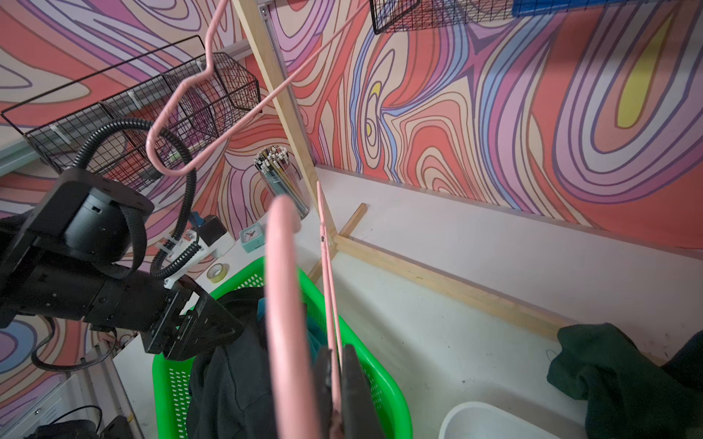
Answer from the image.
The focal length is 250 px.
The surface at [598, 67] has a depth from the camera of 36.9 centimeters.
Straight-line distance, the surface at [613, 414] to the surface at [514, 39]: 50.1 centimeters.
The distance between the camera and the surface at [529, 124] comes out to 46.0 centimeters.
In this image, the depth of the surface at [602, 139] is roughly 41.2 centimeters.
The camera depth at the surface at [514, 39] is 40.6 centimeters.
